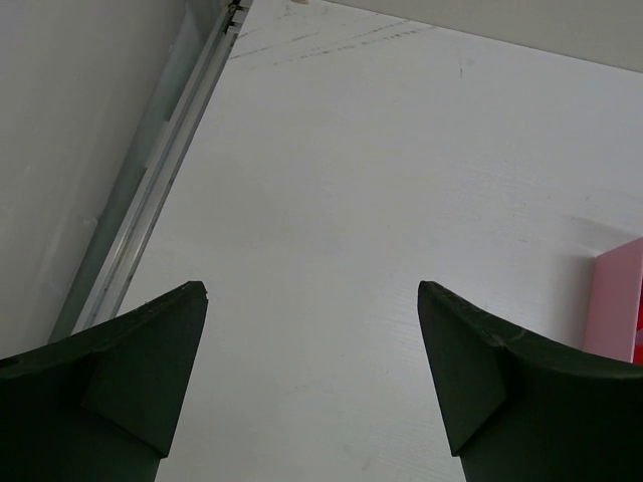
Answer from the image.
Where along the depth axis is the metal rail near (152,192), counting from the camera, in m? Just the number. 0.467
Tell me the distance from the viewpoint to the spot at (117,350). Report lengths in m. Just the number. 0.088
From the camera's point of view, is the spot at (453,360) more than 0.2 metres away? no
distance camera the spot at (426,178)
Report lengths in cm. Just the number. 45.5
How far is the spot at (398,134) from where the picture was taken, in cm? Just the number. 47.2
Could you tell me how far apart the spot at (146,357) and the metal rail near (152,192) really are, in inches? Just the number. 16.1
